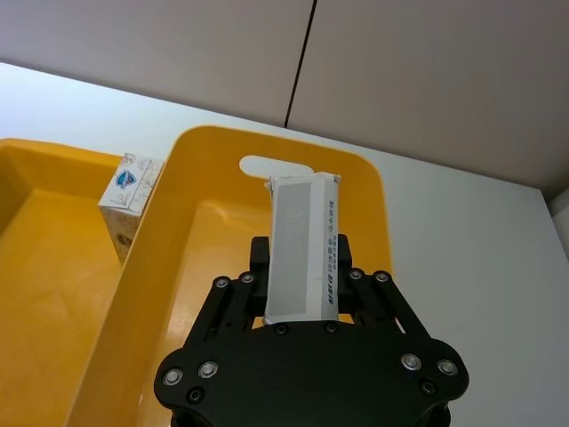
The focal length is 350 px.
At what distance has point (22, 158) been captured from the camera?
0.338 meters

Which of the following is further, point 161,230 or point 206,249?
point 206,249

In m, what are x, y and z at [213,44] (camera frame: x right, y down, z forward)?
(-0.089, -0.205, 0.426)

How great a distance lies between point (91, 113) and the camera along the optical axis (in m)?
0.462

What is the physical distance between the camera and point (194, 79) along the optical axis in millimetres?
472

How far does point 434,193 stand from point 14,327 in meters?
0.517

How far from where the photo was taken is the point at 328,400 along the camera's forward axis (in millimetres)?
95

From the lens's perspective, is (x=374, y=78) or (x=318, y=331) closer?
(x=318, y=331)

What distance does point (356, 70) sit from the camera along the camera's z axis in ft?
1.378

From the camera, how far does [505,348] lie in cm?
40.1

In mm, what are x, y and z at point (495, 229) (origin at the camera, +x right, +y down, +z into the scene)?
(300, 25, 497)

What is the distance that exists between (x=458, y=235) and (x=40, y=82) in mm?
614

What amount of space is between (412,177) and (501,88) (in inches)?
6.22

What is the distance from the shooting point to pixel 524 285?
1.494 feet

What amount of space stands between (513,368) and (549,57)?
34.8cm

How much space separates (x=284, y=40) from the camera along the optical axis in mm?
407

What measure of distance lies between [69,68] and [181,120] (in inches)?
6.91

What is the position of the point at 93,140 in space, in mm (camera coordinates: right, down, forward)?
(-243, -90, 438)

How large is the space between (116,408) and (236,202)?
0.233 metres

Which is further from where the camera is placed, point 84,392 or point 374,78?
point 374,78

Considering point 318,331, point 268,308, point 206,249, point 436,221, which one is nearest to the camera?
point 318,331

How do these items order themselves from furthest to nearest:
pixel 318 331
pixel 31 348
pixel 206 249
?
pixel 206 249 > pixel 31 348 > pixel 318 331

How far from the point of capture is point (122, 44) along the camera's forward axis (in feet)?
1.458
